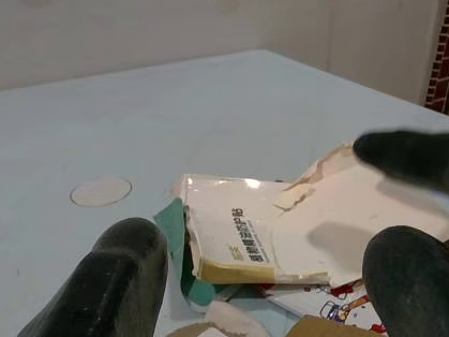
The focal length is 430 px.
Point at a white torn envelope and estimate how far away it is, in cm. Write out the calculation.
Location: (303, 232)
Edge pixels: (190, 244), (428, 199)
Size in pixels = √((428 − 190)² + (244 − 199)²) = 242 px
Real size ≈ 15.3 cm
Distance = focal length × real size ÷ size in pixels = 430 × 15.3 ÷ 242 = 27.2 cm
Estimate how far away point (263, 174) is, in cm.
37.6
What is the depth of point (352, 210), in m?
0.289
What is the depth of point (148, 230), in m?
0.097
